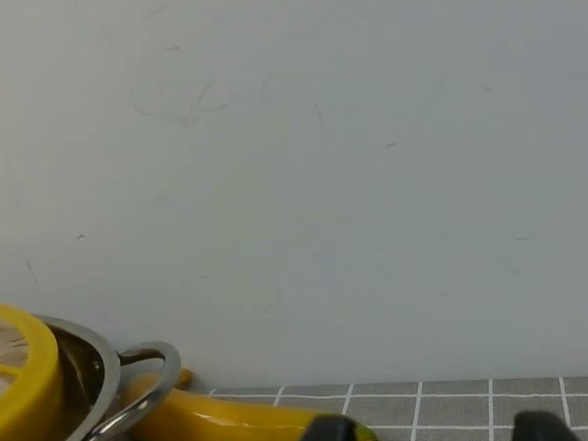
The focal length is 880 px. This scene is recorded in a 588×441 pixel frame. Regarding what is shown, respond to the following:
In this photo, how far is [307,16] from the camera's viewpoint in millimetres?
550

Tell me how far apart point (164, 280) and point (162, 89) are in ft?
0.432

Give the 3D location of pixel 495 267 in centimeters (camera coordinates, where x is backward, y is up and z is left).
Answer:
(-58.0, -3.1, -13.4)

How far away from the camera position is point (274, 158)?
582 millimetres

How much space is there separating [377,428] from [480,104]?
21.5 centimetres

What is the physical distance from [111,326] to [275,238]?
0.136 m

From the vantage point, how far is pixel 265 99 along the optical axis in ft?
1.873

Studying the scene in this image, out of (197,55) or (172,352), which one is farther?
(197,55)

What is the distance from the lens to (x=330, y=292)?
0.604 meters

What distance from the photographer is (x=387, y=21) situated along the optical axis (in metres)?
0.543

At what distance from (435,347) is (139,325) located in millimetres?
207

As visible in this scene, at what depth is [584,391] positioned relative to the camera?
1.845 feet

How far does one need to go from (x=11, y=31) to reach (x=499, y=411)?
39.0cm

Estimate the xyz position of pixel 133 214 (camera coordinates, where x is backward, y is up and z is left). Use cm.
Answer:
(-60.9, 0.4, 10.6)

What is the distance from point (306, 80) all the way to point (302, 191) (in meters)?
0.073

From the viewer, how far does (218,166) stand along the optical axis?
0.589m

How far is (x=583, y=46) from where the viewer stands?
52.8 cm

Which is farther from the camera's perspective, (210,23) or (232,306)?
(232,306)

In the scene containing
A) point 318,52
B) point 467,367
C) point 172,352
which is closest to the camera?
point 172,352

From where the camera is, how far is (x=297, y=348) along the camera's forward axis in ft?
2.038

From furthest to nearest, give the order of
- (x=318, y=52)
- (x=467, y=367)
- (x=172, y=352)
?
(x=467, y=367), (x=318, y=52), (x=172, y=352)

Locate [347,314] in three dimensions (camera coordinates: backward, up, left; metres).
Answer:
(-0.607, -0.065, -0.036)
